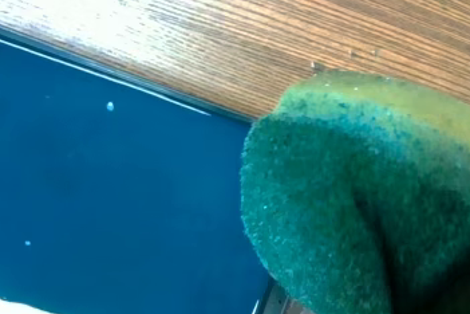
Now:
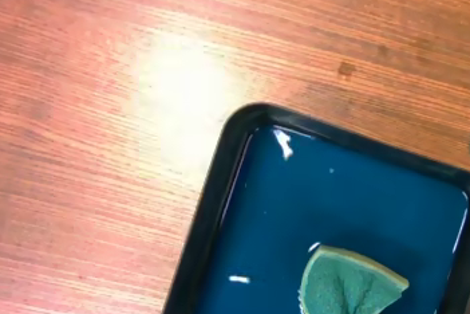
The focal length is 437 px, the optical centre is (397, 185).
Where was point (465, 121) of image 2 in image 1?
[307, 45]
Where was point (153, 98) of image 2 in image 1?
out of view
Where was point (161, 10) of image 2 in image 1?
out of view
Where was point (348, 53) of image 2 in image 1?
out of view
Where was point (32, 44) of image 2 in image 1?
out of view
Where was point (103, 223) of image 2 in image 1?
out of view
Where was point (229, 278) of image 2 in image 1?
out of view
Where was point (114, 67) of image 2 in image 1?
out of view
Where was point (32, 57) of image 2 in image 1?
out of view
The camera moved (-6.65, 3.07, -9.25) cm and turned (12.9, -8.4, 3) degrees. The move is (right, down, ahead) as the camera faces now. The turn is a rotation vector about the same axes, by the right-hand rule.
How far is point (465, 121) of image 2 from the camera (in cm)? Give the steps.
In image 1: (307, 45)
Lens distortion: small
With the camera's turn undone = (307, 45) rotated by (-12.9, 8.4, -3) degrees = (371, 152)
Parallax in x = 371 - 465 = -94 px
Pixels from centre = 371 - 397 = -26 px
Depth = (focal length × move right - pixels from centre × move ahead) / parallax = (437 × (-6.65) - (-26) × (-9.25)) / (-94) = (-2906.05 - 240.5) / (-94) = -3146.55 / (-94) = 33.5 cm
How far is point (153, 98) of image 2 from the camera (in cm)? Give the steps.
In image 1: out of view, so can't triangulate
Estimated depth ≈ 30.8 cm
